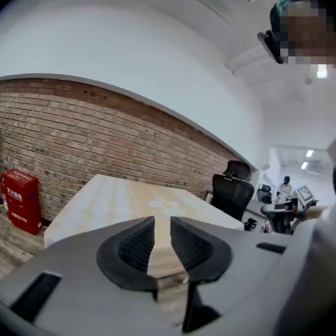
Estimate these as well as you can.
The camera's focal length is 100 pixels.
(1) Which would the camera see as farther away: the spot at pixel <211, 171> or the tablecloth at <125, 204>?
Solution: It's the spot at pixel <211, 171>.
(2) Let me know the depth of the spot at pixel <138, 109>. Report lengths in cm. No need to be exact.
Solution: Maybe 81 centimeters.
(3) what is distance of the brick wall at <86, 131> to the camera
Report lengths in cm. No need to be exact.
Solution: The camera is 65 centimeters from the brick wall at <86, 131>.
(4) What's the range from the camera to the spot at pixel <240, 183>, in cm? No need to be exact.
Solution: About 83 centimeters from the camera.
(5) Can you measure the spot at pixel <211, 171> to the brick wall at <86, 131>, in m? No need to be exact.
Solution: About 1.49 meters apart.
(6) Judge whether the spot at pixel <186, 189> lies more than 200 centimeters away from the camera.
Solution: No.
